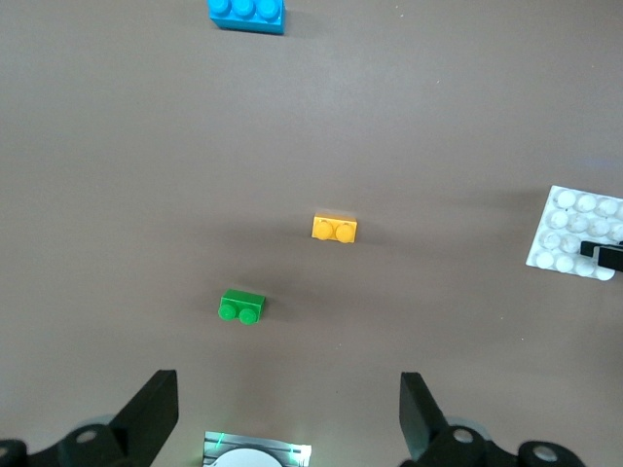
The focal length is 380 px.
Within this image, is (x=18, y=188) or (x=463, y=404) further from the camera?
(x=463, y=404)

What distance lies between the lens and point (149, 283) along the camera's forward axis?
0.626 metres

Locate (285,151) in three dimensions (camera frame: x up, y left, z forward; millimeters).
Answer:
(129, 43, 562)

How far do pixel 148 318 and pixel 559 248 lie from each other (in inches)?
26.78

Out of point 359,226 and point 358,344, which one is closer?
point 359,226

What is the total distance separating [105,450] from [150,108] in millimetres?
549

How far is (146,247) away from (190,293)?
4.04 inches

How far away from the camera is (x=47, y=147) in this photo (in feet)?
1.874

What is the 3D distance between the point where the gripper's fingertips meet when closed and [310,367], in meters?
0.520

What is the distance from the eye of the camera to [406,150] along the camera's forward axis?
556 millimetres

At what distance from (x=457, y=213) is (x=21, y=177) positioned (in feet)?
2.228

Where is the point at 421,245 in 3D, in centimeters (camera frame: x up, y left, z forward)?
(-1.2, -16.8, 59.4)

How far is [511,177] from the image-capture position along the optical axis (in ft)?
1.843

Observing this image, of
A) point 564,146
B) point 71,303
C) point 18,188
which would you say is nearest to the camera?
point 564,146

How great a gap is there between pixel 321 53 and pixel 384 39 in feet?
0.292

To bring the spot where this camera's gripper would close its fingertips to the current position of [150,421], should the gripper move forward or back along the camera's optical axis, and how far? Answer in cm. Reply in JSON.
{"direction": "back", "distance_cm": 3.8}

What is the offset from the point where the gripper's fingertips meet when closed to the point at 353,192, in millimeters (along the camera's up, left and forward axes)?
(132, -70, 411)

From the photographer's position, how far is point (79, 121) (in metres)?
0.559

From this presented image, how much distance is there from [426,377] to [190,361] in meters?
0.416

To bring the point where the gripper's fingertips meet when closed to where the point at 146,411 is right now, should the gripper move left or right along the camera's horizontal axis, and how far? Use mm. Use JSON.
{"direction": "left", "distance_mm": 45}

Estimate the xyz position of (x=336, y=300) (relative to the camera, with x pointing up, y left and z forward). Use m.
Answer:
(-0.103, -0.036, 0.623)

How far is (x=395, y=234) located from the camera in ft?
1.938

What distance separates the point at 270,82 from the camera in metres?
0.537

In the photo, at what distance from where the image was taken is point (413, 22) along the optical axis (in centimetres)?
51.1

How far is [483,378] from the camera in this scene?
653mm

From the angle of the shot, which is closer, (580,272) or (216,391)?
(580,272)

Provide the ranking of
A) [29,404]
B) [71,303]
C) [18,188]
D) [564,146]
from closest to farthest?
1. [564,146]
2. [18,188]
3. [71,303]
4. [29,404]
